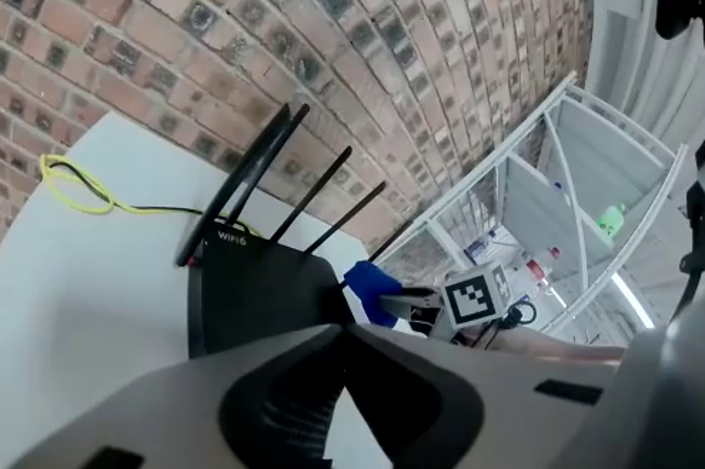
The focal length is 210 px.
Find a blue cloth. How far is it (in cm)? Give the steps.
Location: (364, 278)
Opposite edges: (364, 305), (392, 277)
Size in the image = sqrt((392 - 364)^2 + (305 - 277)^2) = 40 px
True size: about 6.9 cm
Distance from the camera = focal length * true size / size in the image = 210 * 6.9 / 40 = 36.2 cm
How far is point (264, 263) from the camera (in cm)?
28.3
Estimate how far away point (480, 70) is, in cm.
50.9
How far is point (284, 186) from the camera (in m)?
0.536
